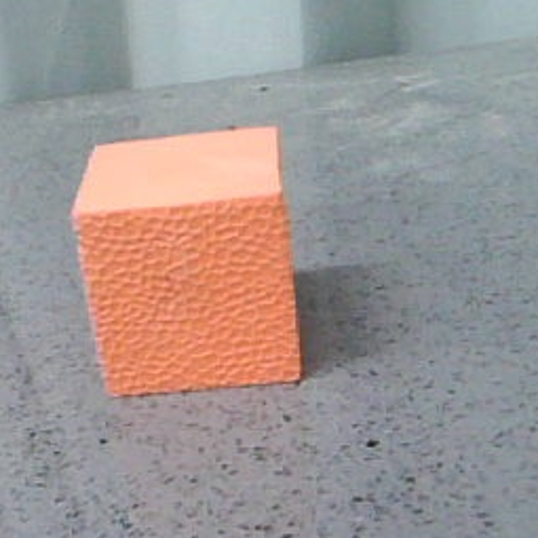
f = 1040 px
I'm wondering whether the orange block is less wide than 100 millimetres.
Yep.
